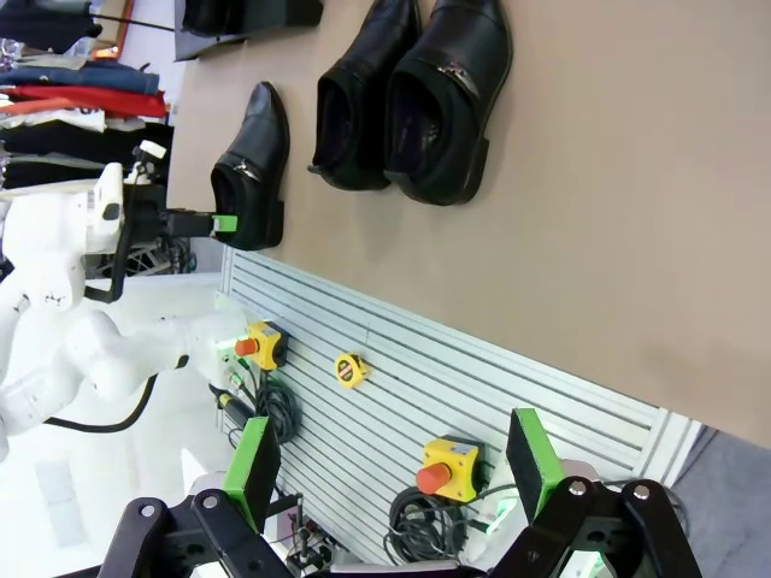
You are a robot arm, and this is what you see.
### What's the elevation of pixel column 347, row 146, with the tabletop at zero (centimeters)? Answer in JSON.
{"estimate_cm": 8.2}

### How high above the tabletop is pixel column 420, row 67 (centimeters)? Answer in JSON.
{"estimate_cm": 9.3}

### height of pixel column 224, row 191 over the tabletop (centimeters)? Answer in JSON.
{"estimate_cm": 8.4}

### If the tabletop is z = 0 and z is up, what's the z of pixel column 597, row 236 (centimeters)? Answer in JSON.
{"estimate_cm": 0.0}

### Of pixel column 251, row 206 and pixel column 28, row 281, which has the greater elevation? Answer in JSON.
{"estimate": "pixel column 28, row 281"}

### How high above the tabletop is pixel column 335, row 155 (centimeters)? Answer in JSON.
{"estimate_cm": 8.0}

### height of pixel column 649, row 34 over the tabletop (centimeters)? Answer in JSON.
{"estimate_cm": 0.0}

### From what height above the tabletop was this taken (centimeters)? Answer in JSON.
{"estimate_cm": 40.2}

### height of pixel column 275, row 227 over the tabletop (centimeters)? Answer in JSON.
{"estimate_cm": 2.0}

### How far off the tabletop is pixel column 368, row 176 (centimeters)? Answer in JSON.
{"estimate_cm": 4.9}

